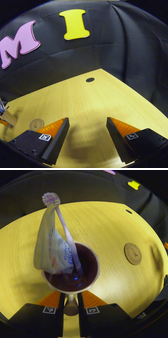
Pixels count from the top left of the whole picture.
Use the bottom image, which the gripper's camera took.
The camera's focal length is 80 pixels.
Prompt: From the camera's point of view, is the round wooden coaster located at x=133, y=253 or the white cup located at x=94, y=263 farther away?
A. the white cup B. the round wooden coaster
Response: B

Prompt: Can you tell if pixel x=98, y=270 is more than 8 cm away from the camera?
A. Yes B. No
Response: A

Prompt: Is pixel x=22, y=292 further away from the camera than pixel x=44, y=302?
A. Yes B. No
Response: A

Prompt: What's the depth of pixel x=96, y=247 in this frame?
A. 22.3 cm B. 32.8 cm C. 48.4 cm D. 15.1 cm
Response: A

